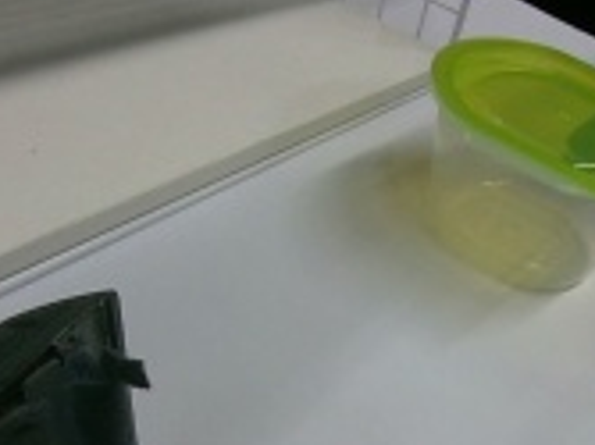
Q1. Which of these two is further from the camera: the surface at (536, 411), the surface at (571, 119)?
A1. surface at (571, 119)

Q2. Which of these two is further from the camera: the surface at (147, 364), the surface at (521, 33)?
A2. surface at (521, 33)

Q3. Which of these two is further from the camera: the surface at (461, 322), the surface at (404, 411)?
A3. surface at (461, 322)

Q4. camera to the surface at (511, 407) distance pls
I need it in m. Roughly is fine.
A4. 0.24

Q5. Any idea how far the surface at (147, 364) is from the surface at (571, 119) in m? Roughly is fine.
A5. 0.20

Q6. How far is it from the surface at (521, 33) over to the surface at (461, 322) in m? Roughly is fine.
A6. 0.30

Q7. What is the distance between the surface at (536, 411) and the surface at (511, 407), measured point to point in m? Roughly is fine.
A7. 0.01

